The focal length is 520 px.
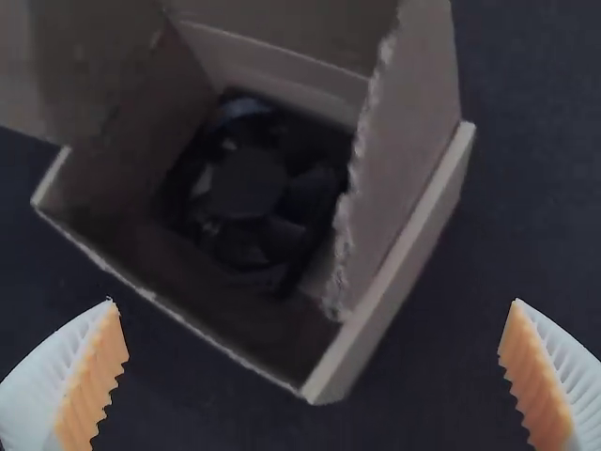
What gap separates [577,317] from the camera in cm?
24.8

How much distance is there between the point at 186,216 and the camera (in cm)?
31.0

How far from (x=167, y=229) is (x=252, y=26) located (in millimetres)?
135

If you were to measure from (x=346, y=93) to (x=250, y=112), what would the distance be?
7.3cm

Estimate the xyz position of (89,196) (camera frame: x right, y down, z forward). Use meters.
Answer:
(-0.127, -0.023, 0.278)

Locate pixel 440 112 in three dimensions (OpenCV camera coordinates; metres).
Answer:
(0.045, -0.042, 0.166)

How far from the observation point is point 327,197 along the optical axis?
11.44 inches

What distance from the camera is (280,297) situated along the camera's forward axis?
0.282 m

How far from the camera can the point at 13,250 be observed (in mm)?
339

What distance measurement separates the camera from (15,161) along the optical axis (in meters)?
0.369

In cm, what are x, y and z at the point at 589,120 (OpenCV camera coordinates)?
(18.3, -7.6, 28.1)

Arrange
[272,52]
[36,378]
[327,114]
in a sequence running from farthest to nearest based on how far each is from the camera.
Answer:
1. [327,114]
2. [272,52]
3. [36,378]

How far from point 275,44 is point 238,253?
0.393ft

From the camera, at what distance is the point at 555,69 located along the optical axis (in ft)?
0.974

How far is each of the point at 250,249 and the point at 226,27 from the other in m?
0.127

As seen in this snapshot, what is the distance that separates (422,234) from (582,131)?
162 millimetres

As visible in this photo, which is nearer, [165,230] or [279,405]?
[279,405]

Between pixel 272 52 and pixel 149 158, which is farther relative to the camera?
pixel 149 158

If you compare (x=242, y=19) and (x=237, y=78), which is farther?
(x=237, y=78)

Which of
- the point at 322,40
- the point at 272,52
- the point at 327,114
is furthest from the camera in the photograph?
the point at 327,114

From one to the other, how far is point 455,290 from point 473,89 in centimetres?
13.1

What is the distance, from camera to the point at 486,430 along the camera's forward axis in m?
0.241

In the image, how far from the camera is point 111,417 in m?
0.284
